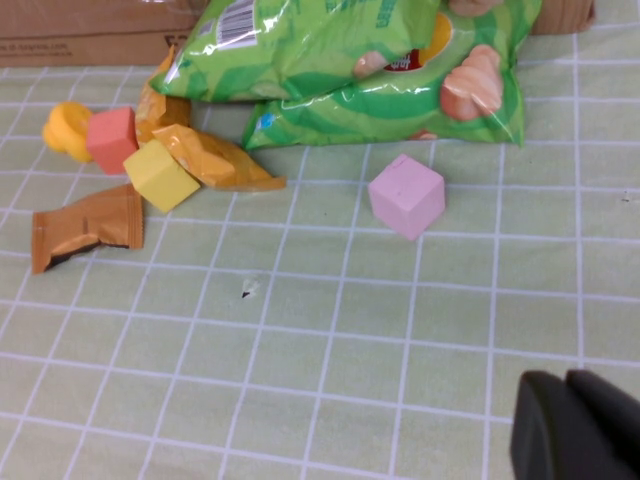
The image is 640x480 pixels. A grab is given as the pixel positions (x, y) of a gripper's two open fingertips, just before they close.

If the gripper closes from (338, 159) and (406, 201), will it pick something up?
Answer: No

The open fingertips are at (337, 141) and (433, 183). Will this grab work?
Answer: No

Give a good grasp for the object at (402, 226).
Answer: [[366, 200], [451, 213]]

